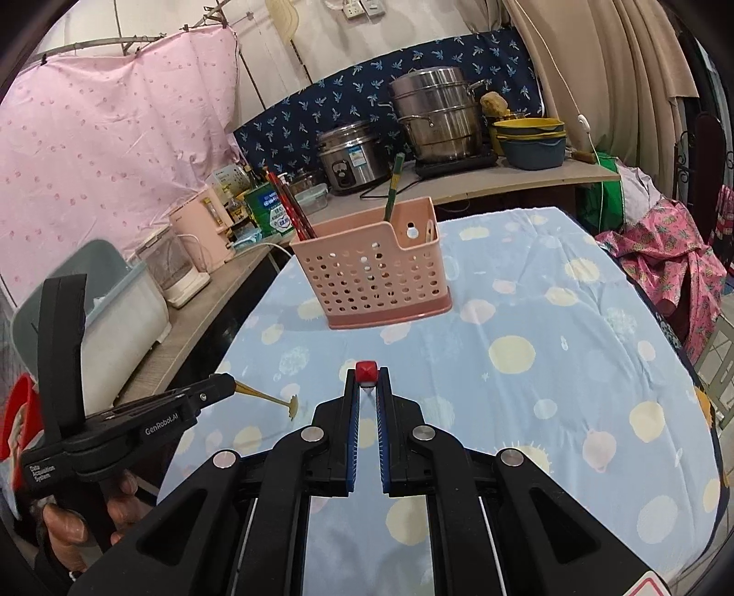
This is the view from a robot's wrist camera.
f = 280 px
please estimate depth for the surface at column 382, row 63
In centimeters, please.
~86.6 cm
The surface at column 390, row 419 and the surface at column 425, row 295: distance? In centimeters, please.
~30.2 cm
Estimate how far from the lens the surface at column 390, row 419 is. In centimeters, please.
~8.4 cm
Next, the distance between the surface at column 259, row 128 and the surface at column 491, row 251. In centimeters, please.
~127.9 cm
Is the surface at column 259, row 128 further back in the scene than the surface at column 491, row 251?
yes
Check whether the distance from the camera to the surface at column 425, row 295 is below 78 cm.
yes
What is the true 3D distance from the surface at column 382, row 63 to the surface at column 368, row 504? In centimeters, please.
~137.2 cm
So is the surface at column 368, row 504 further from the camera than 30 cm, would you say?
no
